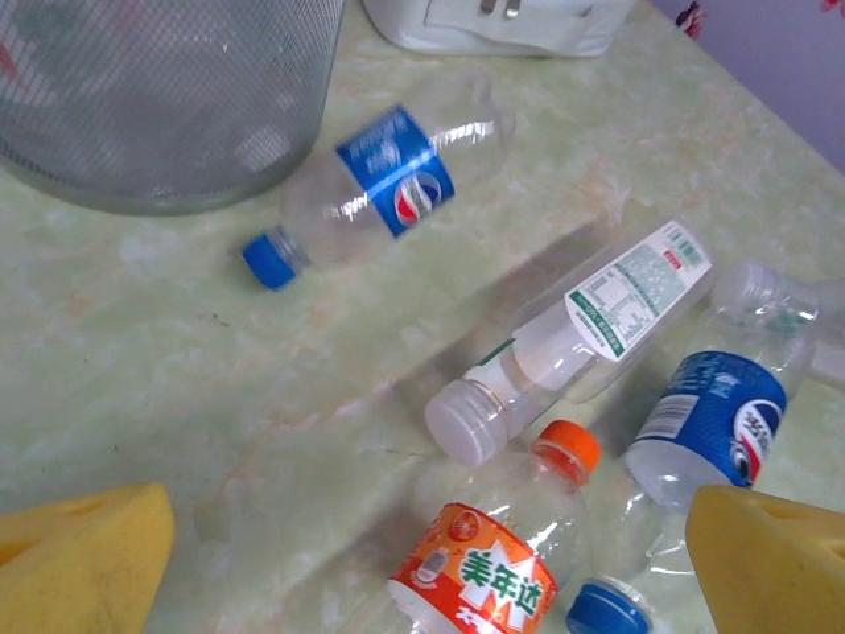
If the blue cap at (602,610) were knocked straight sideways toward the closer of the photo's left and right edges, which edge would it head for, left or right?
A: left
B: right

B

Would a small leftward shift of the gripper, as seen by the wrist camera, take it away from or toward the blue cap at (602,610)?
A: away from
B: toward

A

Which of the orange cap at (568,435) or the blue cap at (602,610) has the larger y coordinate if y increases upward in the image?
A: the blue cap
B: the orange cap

B

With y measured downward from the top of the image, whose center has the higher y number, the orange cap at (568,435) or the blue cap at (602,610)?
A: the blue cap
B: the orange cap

A

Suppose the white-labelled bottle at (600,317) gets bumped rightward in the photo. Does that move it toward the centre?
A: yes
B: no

B

